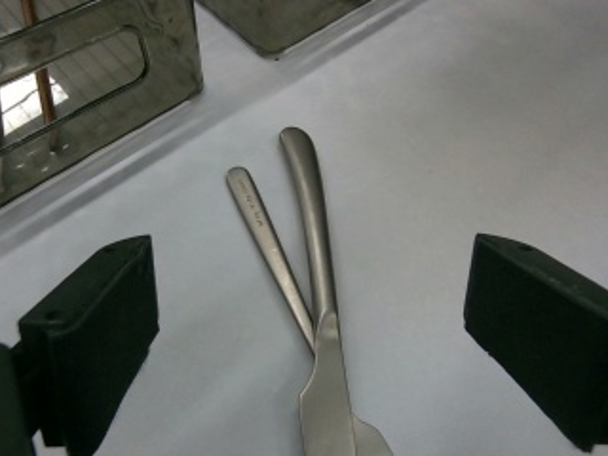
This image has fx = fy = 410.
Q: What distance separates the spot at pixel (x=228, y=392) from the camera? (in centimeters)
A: 16.9 cm
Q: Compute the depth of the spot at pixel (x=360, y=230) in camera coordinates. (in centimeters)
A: 21.0 cm
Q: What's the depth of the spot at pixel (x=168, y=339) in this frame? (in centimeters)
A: 17.6 cm
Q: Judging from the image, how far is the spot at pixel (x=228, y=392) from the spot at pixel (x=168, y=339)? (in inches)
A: 1.4 in
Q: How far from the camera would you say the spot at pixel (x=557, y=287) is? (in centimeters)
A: 7.6 cm
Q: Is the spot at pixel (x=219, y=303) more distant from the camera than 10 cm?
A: Yes
